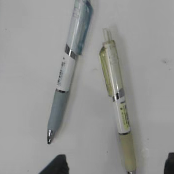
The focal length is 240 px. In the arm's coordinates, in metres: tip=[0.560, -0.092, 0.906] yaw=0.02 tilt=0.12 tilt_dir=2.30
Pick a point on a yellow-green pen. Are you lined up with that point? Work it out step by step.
Yellow-green pen: pixel (117, 105)
Where the gripper would land: (122, 98)
Error right in the image: about -0.004 m
Error up in the image: about -0.006 m
Image right, in the arm's axes = (cos(yaw), sin(yaw)) = (cos(0.02), sin(0.02)) = (1.000, 0.020)
Image up, in the arm's axes = (-sin(yaw), cos(yaw)) = (-0.020, 1.000)
Move = error right * image right + error up * image up = -0.004 * (1.000, 0.020) + (-0.006) * (-0.020, 1.000) = (-0.004, -0.006) m
New position = tip + move = (0.560, -0.092) + (-0.004, -0.006) = (0.556, -0.098) m
Length of the move = sqrt((-0.004)^2 + (-0.006)^2) = 0.007 m
Lined up (within 0.02 m)? 0.007 < 0.02, so yes
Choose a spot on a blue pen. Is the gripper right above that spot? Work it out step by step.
Blue pen: pixel (68, 69)
Where the gripper would land: (122, 98)
Error right in the image: about -0.048 m
Error up in the image: about 0.026 m
Image right, in the arm's axes = (cos(yaw), sin(yaw)) = (cos(0.02), sin(0.02)) = (1.000, 0.020)
Image up, in the arm's axes = (-sin(yaw), cos(yaw)) = (-0.020, 1.000)
Move = error right * image right + error up * image up = -0.048 * (1.000, 0.020) + 0.026 * (-0.020, 1.000) = (-0.049, 0.025) m
New position = tip + move = (0.560, -0.092) + (-0.049, 0.025) = (0.511, -0.067) m
Length of the move = sqrt((-0.049)^2 + 0.025^2) = 0.055 m
Lined up (within 0.02 m)? 0.055 >= 0.02, so no
